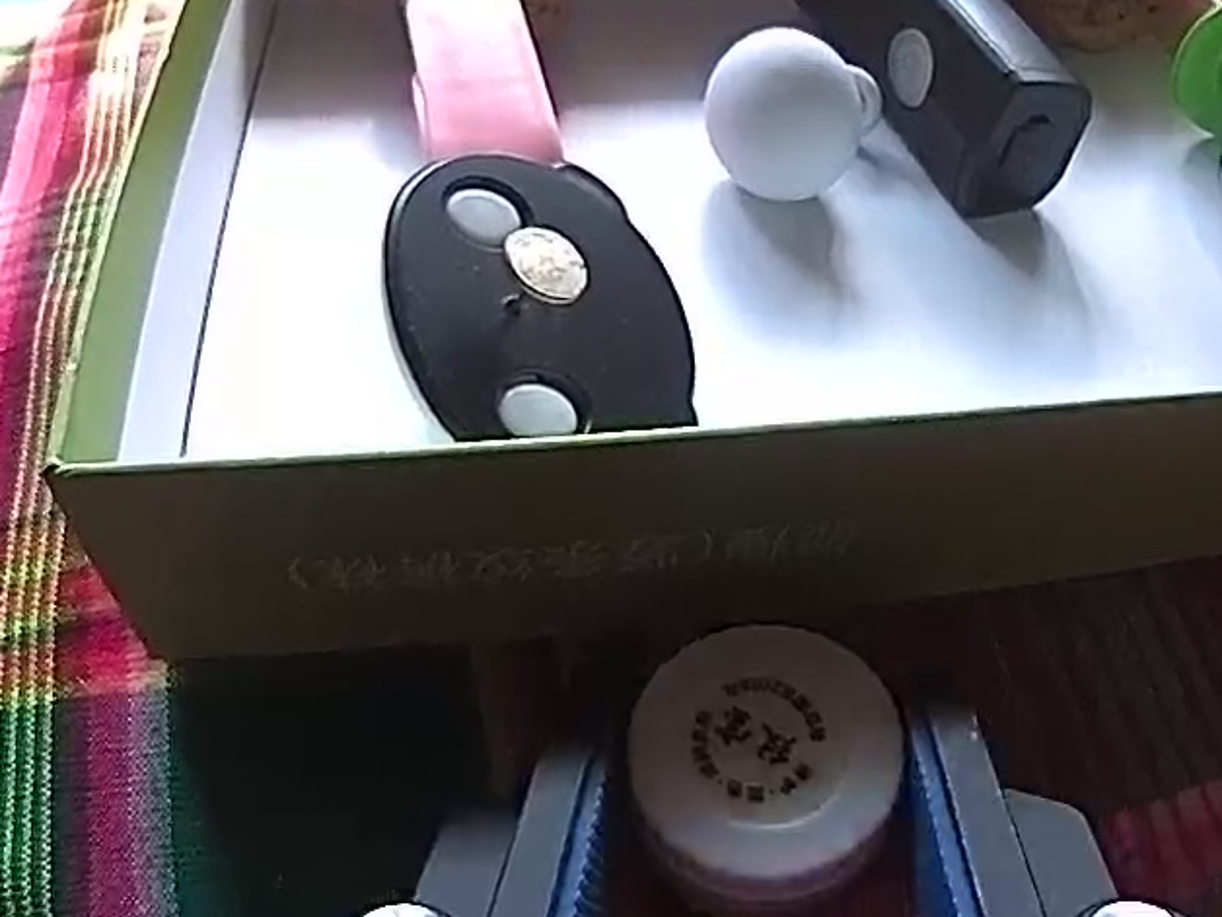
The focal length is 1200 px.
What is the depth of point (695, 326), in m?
0.17
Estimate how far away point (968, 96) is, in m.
0.18
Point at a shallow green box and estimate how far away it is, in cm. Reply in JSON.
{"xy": [956, 509], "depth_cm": 12.4}
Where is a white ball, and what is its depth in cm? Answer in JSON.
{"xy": [785, 113], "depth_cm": 17.0}
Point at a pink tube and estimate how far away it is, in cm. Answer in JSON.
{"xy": [483, 71], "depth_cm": 16.1}
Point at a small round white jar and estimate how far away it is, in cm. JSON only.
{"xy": [765, 762], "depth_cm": 10.7}
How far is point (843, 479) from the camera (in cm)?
11.6
